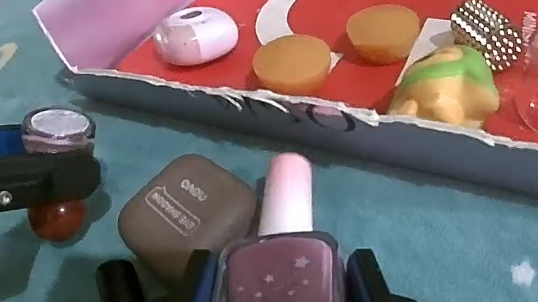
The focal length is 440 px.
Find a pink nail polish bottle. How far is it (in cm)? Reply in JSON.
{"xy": [281, 295], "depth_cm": 10.5}
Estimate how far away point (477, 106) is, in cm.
14.2
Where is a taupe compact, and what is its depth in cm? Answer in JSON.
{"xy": [194, 205], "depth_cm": 15.8}
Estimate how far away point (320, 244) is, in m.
0.11
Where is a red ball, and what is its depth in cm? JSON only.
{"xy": [52, 221], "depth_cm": 16.0}
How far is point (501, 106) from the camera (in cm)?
17.6
